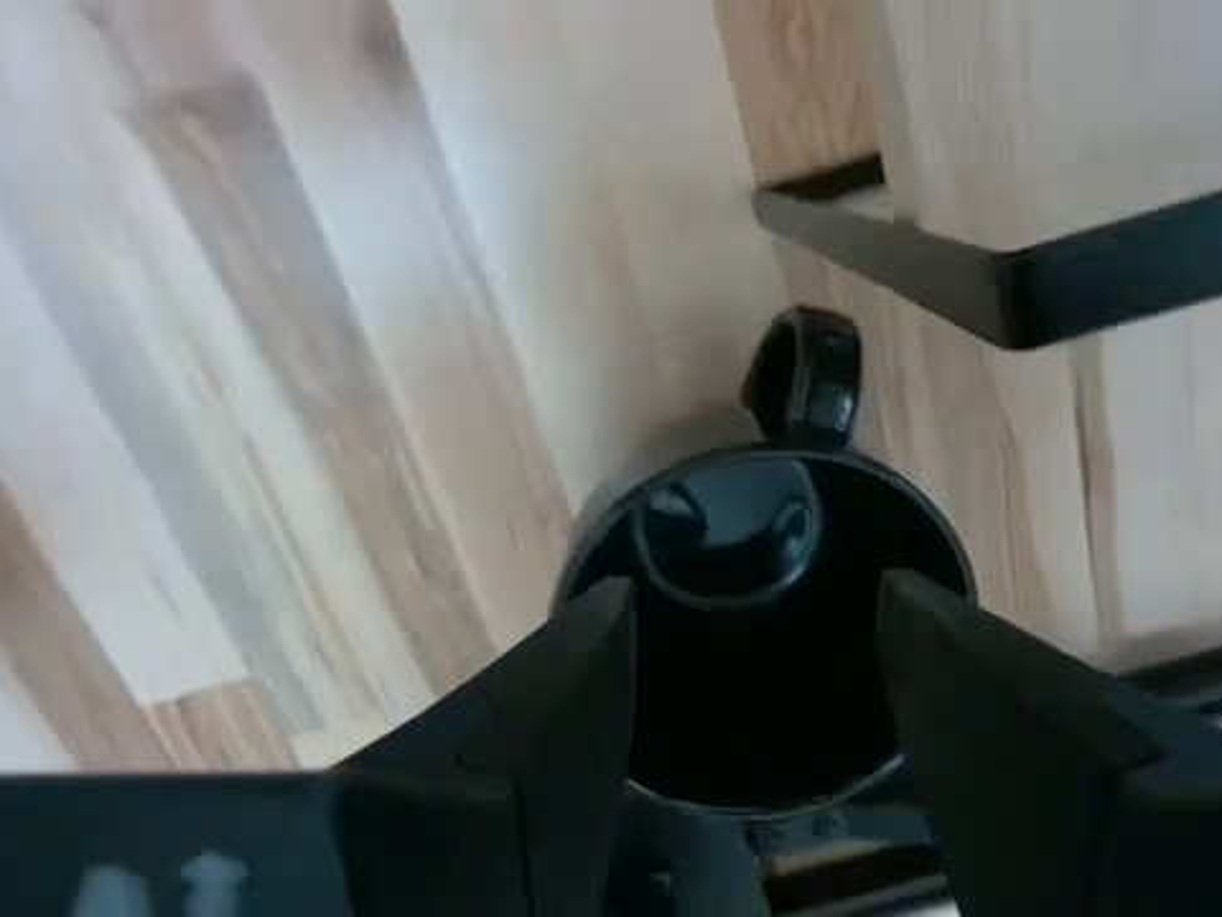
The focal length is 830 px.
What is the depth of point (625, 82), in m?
0.240
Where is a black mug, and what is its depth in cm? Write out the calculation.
Pixel: (757, 523)
Opposite edges: (680, 424), (857, 791)
Size in pixels = sqrt((857 - 680)**2 + (791 - 424)**2) = 407 px
True size ~ 12.6 cm
Distance = focal length * true size / size in pixels = 830 * 12.6 / 407 = 25.7 cm
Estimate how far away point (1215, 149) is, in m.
0.258
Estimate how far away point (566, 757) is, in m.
0.069
